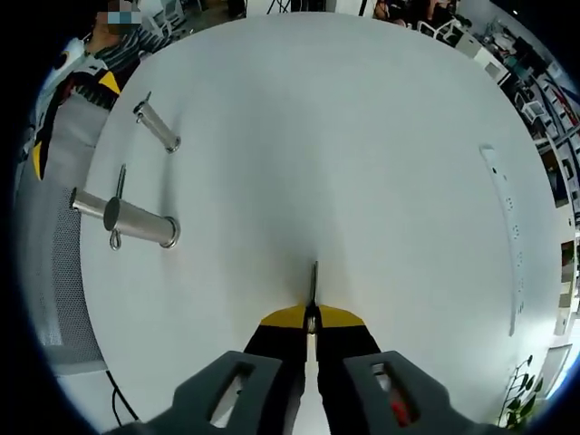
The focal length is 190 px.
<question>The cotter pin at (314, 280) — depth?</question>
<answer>about 4.9 in</answer>
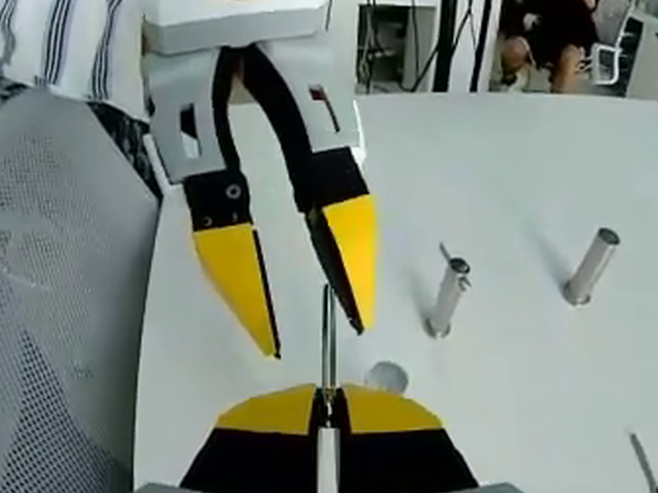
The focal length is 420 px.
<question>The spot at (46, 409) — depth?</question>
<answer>about 7.4 in</answer>
